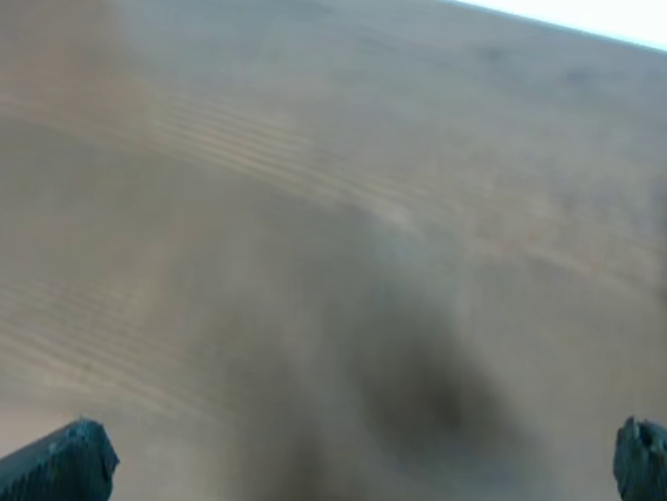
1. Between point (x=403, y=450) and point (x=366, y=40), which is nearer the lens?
point (x=403, y=450)
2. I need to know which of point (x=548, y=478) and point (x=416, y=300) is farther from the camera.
point (x=416, y=300)
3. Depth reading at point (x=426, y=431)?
293 millimeters
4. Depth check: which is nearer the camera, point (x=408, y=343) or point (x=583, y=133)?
point (x=408, y=343)
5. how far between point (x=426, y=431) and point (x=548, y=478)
68 millimeters
